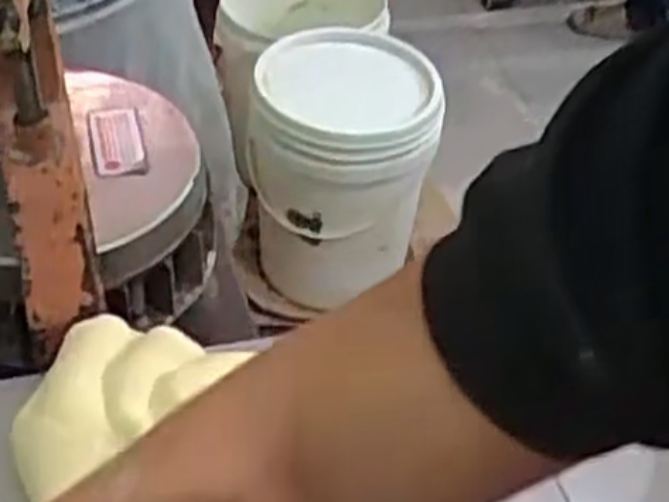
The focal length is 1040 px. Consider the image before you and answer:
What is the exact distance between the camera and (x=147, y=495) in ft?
1.145

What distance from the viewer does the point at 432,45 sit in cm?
253.1

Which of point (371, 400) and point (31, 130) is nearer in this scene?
point (371, 400)

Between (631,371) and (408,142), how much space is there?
1313 millimetres

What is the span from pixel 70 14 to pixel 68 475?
2.674 feet

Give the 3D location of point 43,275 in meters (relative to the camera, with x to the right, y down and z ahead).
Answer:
(-0.214, 0.018, 0.760)

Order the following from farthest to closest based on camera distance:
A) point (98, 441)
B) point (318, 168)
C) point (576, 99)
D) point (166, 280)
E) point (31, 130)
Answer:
point (318, 168) > point (166, 280) > point (31, 130) > point (98, 441) > point (576, 99)

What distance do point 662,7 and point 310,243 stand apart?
1.517m

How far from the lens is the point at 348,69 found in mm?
1689

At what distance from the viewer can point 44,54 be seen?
30.66 inches

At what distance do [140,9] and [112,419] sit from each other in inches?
34.11

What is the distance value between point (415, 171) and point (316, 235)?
191 mm

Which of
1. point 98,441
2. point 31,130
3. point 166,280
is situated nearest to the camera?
point 98,441

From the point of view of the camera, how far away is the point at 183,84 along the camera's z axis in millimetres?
1543

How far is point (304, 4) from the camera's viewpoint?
6.557ft

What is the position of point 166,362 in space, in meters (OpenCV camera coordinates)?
(-0.120, 0.080, 0.738)

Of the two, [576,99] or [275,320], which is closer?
[576,99]

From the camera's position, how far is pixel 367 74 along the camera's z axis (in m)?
1.698

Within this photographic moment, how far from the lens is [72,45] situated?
1352 mm

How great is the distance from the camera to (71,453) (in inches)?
26.32

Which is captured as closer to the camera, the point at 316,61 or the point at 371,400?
the point at 371,400

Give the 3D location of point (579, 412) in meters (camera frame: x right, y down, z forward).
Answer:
(0.074, 0.049, 0.315)

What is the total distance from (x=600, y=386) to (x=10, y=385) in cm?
58.6
